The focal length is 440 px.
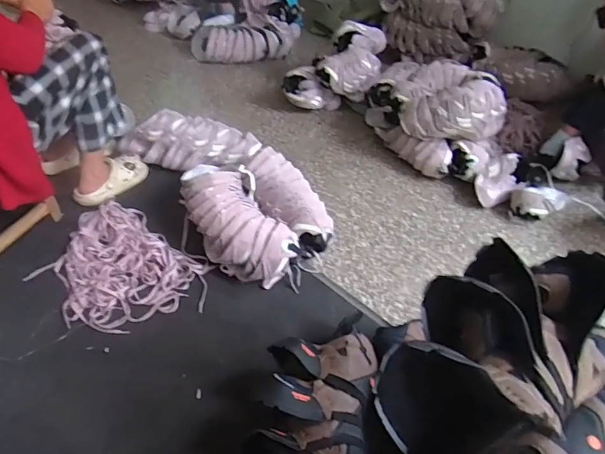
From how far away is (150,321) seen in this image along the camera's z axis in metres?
1.058

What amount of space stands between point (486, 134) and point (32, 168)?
52.22 inches

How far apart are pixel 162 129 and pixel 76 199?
34.4 cm

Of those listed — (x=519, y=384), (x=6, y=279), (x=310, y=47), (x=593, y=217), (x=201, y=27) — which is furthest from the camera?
(x=310, y=47)

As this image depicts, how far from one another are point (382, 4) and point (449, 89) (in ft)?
3.528

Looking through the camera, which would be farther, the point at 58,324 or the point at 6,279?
the point at 6,279

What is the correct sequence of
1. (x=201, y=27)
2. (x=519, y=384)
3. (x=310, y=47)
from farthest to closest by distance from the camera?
1. (x=310, y=47)
2. (x=201, y=27)
3. (x=519, y=384)

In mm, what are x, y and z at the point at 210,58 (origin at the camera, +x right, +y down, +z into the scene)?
(-450, -823, 2153)

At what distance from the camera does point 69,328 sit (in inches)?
40.33

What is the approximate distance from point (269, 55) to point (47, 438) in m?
1.865

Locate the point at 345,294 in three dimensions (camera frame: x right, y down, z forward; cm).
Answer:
(11.2, 17.7, 115.4)

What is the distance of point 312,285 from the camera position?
1153mm

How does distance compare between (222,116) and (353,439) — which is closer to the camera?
(353,439)

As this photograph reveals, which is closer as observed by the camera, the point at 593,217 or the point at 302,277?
the point at 302,277

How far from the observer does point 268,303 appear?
1.117m

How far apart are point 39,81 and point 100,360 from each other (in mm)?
686

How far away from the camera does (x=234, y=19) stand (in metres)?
2.329

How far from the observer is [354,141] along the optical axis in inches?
67.74

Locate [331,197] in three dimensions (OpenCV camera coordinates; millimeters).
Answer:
(98, -99, 1464)

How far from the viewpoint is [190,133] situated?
1452 mm

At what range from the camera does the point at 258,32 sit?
7.016ft

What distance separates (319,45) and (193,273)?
190.6 centimetres

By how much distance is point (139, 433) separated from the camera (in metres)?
0.883
